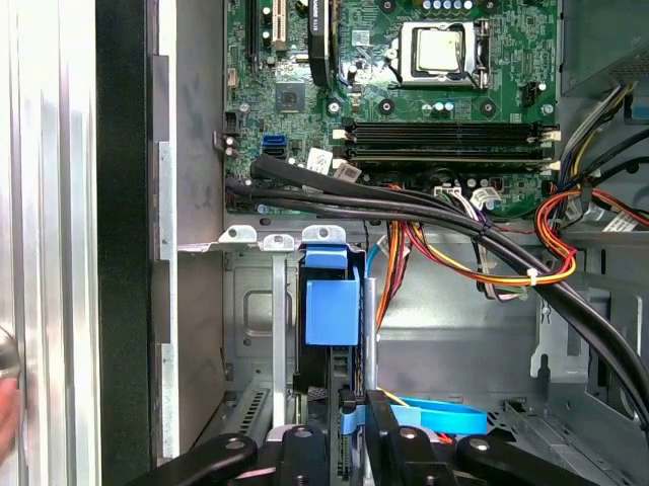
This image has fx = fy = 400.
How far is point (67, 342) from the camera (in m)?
0.323
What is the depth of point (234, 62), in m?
0.298
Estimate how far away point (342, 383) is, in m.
0.165
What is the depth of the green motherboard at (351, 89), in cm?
29.7
